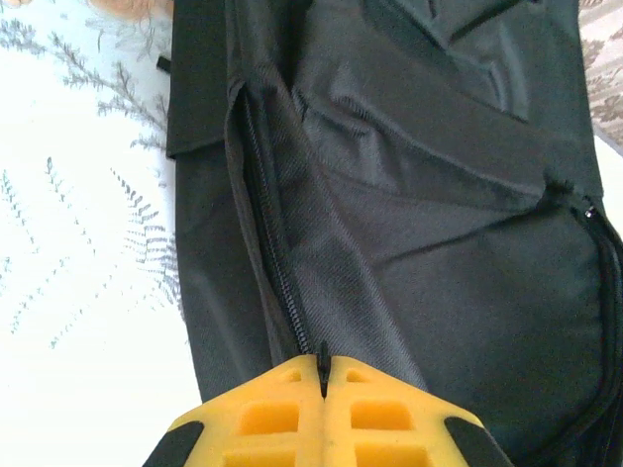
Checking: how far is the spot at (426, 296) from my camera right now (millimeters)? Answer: 232 millimeters
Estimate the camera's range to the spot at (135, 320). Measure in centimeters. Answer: 21.3 centimeters
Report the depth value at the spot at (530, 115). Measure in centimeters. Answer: 27.7 centimeters
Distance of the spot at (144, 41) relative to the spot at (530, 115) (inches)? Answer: 10.4 inches
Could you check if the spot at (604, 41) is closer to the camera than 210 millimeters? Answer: no
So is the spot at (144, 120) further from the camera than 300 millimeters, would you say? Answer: no
